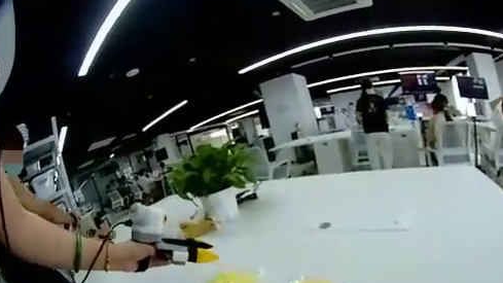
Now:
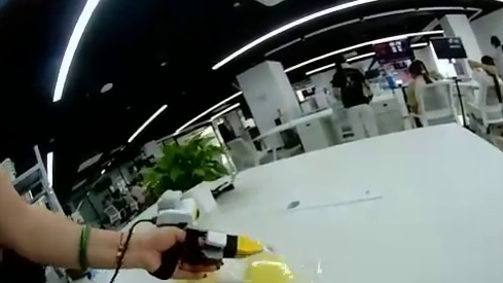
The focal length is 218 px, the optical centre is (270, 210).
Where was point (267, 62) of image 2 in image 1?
[292, 74]
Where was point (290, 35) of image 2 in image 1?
[319, 52]
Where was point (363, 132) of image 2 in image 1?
[378, 159]
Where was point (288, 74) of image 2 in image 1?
[310, 90]
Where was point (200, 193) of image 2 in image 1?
[225, 198]
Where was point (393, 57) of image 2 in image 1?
[418, 89]
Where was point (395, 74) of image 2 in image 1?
[416, 106]
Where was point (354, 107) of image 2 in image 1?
[373, 134]
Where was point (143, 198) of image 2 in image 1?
[149, 189]
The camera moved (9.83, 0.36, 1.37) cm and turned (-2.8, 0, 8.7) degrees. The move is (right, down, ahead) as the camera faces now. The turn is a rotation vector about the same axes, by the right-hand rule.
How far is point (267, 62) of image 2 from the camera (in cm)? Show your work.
In image 1: (292, 74)
Lens distortion: too large to triangulate
Depth by eye ≈ 474.4 cm
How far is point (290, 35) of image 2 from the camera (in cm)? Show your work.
In image 1: (319, 52)
Lens distortion: too large to triangulate
Depth by eye ≈ 383.7 cm
